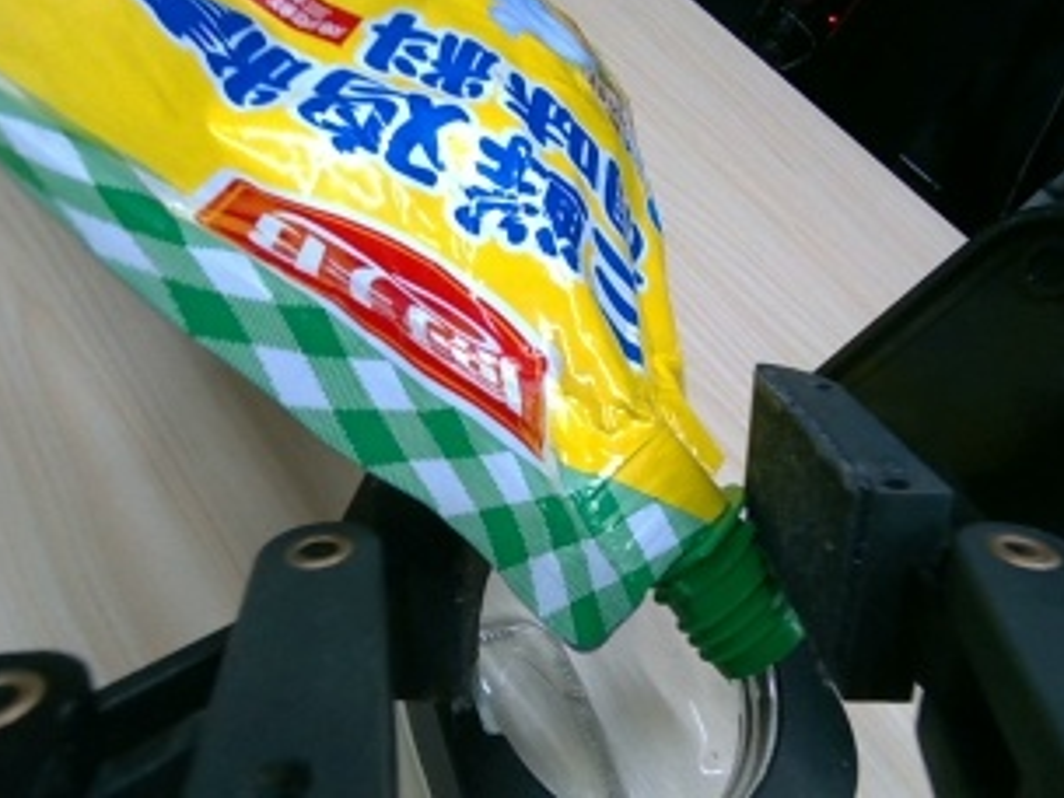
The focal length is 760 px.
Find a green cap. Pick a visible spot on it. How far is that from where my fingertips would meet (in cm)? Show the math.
Where the fingertips would meet: pixel (615, 422), depth ≈ 11.2 cm
Green cap: pixel (719, 593), depth ≈ 9.5 cm
Ahead = object depth − fingertip depth = 9.5 − 11.2 = -1.7 cm
Right of the fingertips ≈ 1.2 cm
Down from the fingertips ≈ 2.1 cm
Total distance = √(ahead² + right² + down²) = √((-1.7)² + 1.2² + 2.1²) = 3.0 cm
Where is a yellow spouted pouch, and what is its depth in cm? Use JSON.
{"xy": [323, 138], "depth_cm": 7.7}
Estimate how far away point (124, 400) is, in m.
0.210
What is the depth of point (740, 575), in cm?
9.6
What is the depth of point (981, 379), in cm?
13.5
